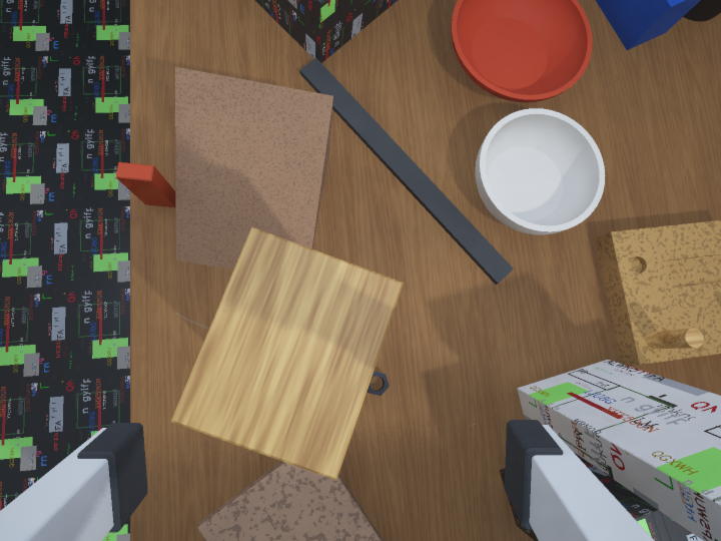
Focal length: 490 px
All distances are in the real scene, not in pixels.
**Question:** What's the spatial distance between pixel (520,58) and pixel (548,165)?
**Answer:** ~9.9 centimeters

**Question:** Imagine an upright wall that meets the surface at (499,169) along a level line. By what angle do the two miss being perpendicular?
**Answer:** ~0°

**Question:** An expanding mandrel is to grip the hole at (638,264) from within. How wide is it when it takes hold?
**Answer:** ~1.3 centimeters

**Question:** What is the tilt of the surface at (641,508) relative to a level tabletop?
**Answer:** ~90°

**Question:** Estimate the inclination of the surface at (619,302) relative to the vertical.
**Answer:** ~0°

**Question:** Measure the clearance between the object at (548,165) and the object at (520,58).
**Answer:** ~1.0 centimeters

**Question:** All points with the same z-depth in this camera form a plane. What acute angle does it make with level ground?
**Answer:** ~12°

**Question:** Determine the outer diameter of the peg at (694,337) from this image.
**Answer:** ~1.3 centimeters

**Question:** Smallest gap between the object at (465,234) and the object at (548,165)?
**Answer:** ~1.6 centimeters

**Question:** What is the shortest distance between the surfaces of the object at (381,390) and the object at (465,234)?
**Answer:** ~11.2 centimeters

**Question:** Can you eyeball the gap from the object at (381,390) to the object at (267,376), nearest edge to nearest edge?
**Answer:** ~1.8 centimeters

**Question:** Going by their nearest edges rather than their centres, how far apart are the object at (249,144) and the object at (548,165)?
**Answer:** ~11.3 centimeters

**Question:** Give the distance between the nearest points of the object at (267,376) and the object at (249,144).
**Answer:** ~1.3 centimeters

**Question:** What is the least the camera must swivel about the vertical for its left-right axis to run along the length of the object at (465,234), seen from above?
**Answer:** ~48°

